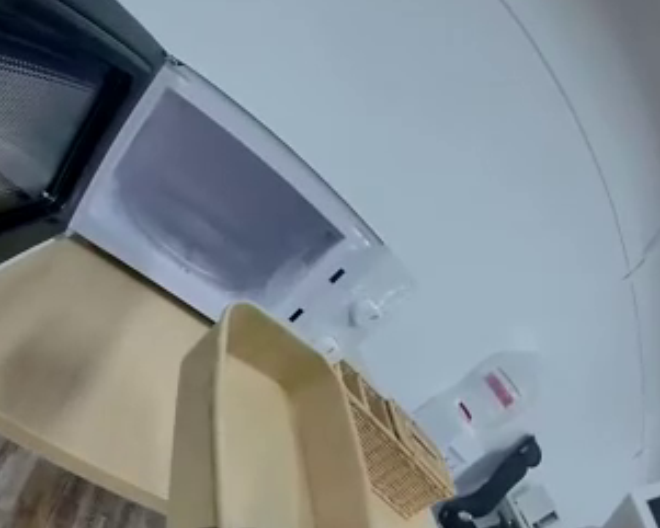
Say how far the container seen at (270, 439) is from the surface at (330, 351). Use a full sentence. A string stretched from the container seen at (270, 439) to the surface at (330, 351) would measure 32.4 centimeters.
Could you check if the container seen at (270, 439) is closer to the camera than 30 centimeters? yep
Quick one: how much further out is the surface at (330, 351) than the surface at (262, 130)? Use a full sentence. The camera's distance to the surface at (330, 351) is greater than its distance to the surface at (262, 130) by 8.7 centimeters.
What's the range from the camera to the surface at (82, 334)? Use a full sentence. The estimated depth of the surface at (82, 334) from the camera is 26.9 centimeters.
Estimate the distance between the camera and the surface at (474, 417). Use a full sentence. The scene depth at the surface at (474, 417) is 164.1 centimeters.
